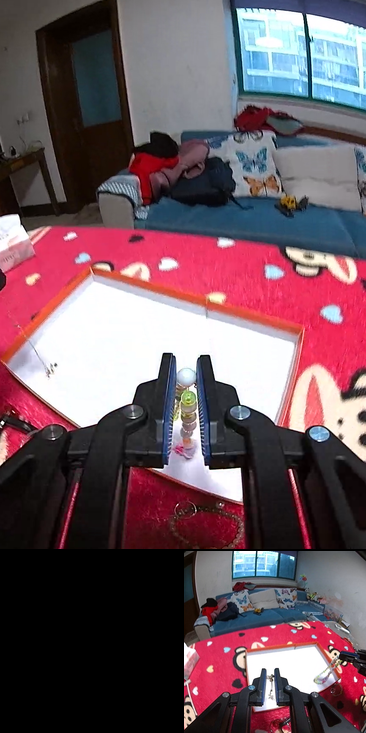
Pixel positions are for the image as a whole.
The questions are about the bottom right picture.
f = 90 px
Prompt: Depth reading at the surface at <284, 610>, in centimetres? Digits only.
Response: 158.5

Prompt: Depth reading at the orange-rimmed tray at <284, 660>, in centimetres? Digits only.
Response: 29.1

Prompt: Depth reading at the surface at <261, 579>, in centimetres? Digits only.
Response: 190.4

Prompt: Depth reading at the surface at <204, 613>, in centimetres? Digits only.
Response: 87.1

Prompt: Depth reading at the surface at <266, 718>, in centimetres? Digits only.
Response: 14.9

Prompt: Depth reading at the surface at <258, 648>, in centimetres? Digits only.
Response: 28.8

Prompt: Compare the depth of the surface at <282, 620> and the surface at <244, 694>. Which is farther?
Response: surface at <282, 620>

